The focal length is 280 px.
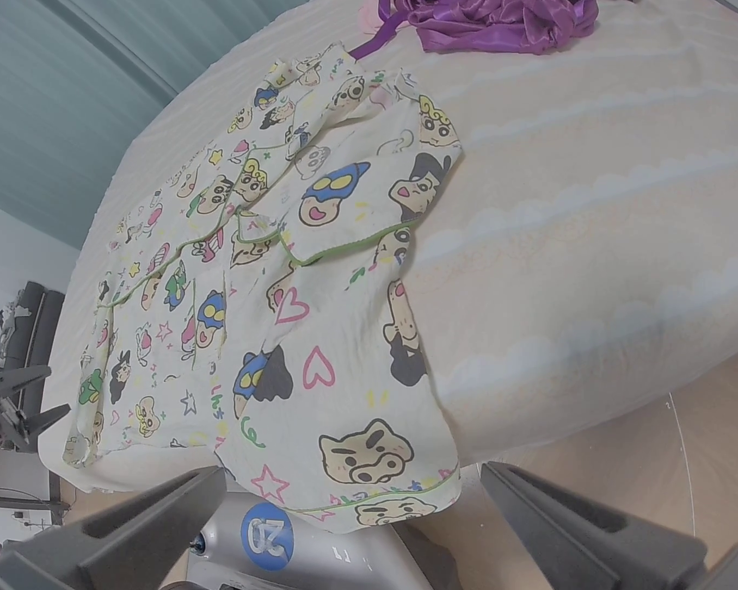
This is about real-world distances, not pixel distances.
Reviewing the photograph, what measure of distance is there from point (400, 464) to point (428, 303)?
88mm

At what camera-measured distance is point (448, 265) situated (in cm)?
15.8

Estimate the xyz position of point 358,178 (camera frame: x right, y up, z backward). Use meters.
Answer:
(-0.006, 0.074, -0.174)

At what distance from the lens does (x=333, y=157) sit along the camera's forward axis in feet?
0.72

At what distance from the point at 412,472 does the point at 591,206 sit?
0.593 feet

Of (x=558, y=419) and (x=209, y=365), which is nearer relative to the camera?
(x=558, y=419)

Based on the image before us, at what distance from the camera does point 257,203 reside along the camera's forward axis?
260 millimetres

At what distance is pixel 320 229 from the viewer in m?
0.17

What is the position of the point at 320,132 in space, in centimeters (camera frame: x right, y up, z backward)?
(-4.5, 16.1, -26.0)

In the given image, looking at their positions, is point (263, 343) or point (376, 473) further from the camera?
point (263, 343)

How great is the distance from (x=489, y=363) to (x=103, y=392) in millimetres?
424

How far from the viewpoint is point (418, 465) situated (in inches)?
5.14

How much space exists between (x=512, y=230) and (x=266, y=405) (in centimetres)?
17.7

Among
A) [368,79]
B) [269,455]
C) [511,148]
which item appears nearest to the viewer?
[269,455]

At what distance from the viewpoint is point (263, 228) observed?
0.22 meters

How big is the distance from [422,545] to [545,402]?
0.33 metres

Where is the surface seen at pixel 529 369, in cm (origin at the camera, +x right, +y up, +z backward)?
(7.9, -3.5, -12.6)

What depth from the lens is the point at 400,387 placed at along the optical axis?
13.4 centimetres

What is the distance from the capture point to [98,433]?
0.753ft

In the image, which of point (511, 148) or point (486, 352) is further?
point (511, 148)

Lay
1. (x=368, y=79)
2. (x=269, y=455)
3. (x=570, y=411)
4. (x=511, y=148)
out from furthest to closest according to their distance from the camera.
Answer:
(x=368, y=79) > (x=511, y=148) > (x=269, y=455) > (x=570, y=411)

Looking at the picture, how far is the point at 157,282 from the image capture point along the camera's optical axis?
28.7 cm

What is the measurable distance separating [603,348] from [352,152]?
0.21 m
